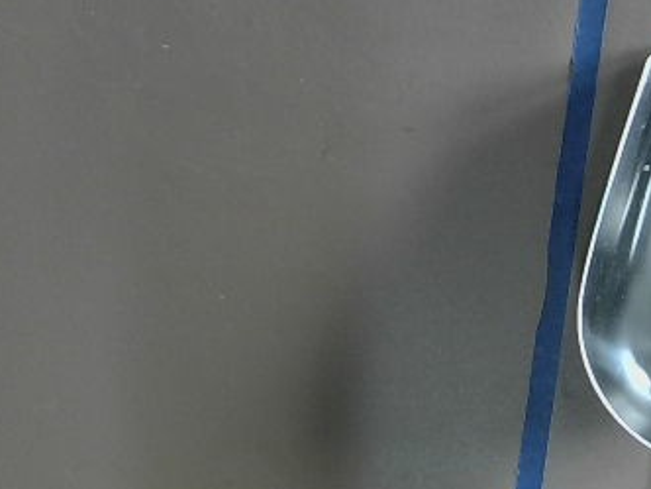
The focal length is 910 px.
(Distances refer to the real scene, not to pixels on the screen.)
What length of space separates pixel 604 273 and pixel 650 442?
0.058m

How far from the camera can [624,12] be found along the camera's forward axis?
1.049 feet

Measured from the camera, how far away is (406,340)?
35.0cm

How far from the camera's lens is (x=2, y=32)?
35.6 cm

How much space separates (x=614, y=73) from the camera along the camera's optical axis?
0.323 m

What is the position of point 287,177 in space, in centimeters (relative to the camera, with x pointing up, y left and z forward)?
(2.6, 1.4, 34.7)

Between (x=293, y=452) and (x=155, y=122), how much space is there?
0.139 m

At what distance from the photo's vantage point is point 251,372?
0.361 metres

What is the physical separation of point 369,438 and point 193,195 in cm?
11.7

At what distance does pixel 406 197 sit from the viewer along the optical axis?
34.2cm

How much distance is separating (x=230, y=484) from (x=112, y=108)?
154mm

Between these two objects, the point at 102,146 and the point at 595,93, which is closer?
the point at 595,93

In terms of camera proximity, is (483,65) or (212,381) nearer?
(483,65)

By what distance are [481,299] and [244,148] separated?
0.352ft

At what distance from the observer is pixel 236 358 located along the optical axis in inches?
14.21

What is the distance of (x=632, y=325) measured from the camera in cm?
31.2

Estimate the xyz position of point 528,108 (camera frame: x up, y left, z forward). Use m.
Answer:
(0.050, -0.075, 0.330)

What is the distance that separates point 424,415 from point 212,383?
8.4 centimetres

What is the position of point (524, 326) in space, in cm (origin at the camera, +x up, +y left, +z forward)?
(-3.1, -7.6, 34.2)

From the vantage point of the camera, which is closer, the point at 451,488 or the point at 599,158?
the point at 599,158

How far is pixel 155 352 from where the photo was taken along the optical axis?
36.5 centimetres
